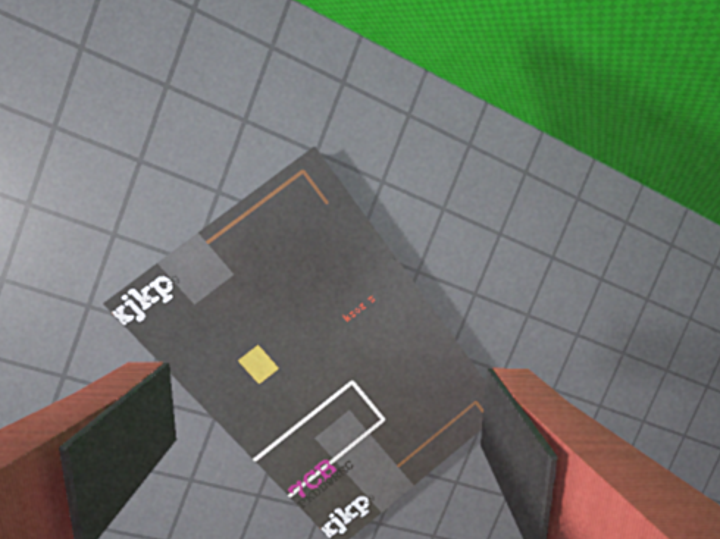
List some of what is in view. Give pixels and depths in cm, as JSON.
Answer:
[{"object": "book", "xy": [310, 347], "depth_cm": 21.2}]

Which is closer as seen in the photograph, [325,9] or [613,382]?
[613,382]

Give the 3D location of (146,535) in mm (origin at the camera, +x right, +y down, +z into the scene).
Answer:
(-126, 157, 219)

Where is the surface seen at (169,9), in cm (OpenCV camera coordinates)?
(-9.6, -13.1, 18.9)

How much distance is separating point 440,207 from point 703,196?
3.557 ft

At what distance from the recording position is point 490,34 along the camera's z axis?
66.5 cm

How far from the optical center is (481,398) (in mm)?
234

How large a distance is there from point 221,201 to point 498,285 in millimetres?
174

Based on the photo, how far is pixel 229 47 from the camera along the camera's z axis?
0.642ft

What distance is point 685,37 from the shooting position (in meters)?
0.516

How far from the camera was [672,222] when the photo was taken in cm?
25.2

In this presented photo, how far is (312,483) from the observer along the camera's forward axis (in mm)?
222

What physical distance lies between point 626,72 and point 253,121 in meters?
0.706

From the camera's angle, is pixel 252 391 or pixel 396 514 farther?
pixel 396 514

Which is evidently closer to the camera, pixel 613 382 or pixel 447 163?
pixel 447 163

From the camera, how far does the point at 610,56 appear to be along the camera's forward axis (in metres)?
0.604

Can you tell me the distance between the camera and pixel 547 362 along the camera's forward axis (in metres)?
0.249

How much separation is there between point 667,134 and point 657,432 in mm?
729
